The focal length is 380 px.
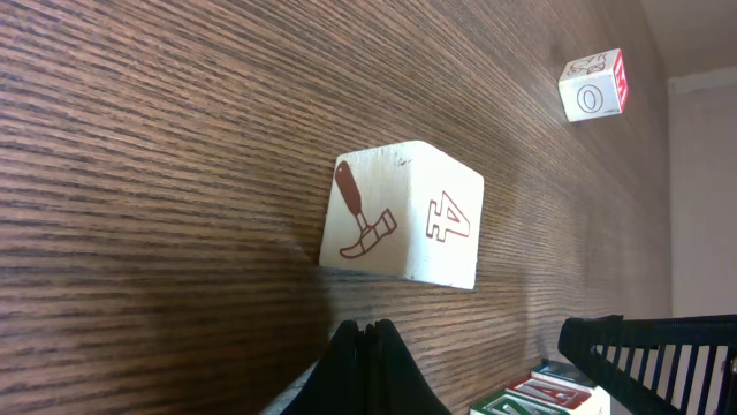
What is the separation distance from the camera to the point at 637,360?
164mm

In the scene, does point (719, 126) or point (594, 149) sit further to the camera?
point (719, 126)

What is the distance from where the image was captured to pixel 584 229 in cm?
26.5

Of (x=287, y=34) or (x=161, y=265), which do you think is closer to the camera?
(x=161, y=265)

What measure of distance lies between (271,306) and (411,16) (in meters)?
0.106

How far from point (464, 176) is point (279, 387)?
6.8cm

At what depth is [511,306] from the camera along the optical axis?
0.588 feet

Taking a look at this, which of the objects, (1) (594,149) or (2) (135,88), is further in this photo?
(1) (594,149)

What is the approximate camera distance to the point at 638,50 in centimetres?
44.2

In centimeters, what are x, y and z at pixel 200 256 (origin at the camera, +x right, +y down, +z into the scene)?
(-3.5, 1.0, 7.7)

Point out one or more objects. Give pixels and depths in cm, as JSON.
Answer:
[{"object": "hammer cube", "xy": [402, 214], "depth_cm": 7.9}]

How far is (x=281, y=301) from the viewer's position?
90mm

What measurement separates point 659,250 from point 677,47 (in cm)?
30.8

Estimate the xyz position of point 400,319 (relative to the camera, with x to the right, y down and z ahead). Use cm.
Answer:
(1.0, 3.6, 12.1)

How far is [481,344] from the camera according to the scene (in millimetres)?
158

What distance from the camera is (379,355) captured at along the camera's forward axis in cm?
7.5

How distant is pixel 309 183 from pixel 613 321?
154 mm

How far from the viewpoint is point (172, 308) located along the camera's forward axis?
73 mm
